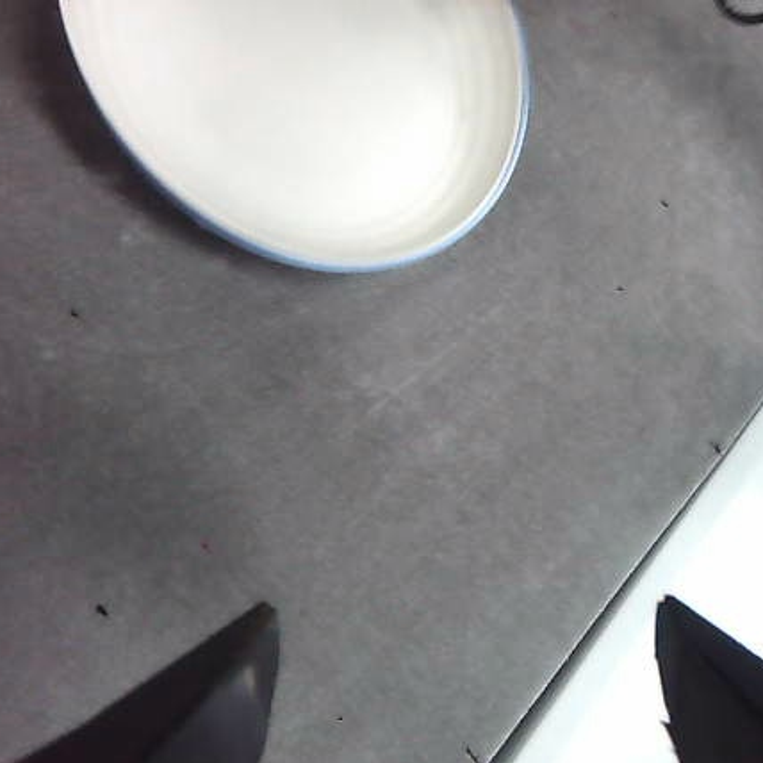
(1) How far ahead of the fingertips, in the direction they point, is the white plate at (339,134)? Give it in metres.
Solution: 0.335 metres from the fingertips.
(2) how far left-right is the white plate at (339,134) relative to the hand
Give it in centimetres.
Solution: Probably 6.7 centimetres to the left.
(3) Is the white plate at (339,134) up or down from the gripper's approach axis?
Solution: You'd move up.
